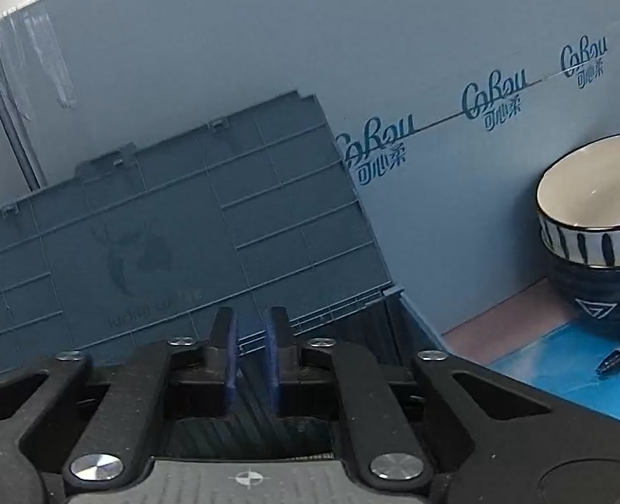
excess range of pixel (460, 326) relative to the blue board at (332, 72) (mm) ... 77
proximity winner pixel (466, 211) vs pixel (46, 129) ... pixel (46, 129)
depth to pixel (136, 131) (mm) ... 232
